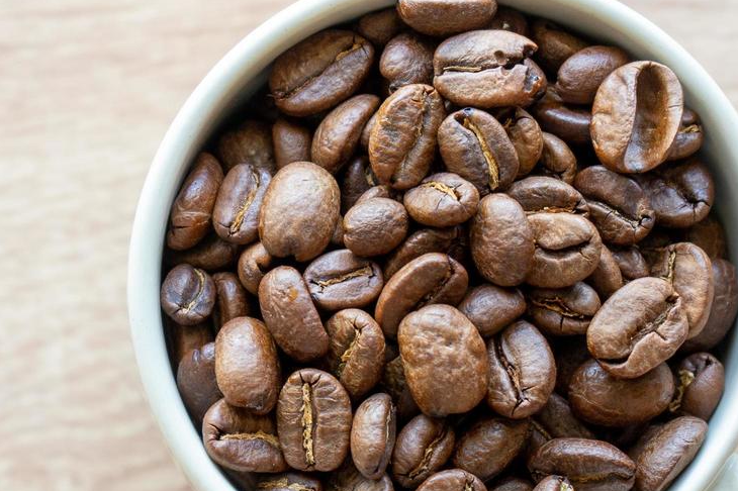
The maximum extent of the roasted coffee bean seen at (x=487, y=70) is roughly 0.5 in.
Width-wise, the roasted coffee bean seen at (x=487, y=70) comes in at 0.3 in.
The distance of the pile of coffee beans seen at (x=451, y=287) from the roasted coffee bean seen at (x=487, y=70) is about 0.9 in.
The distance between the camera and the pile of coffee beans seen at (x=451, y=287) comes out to 6.5 in.
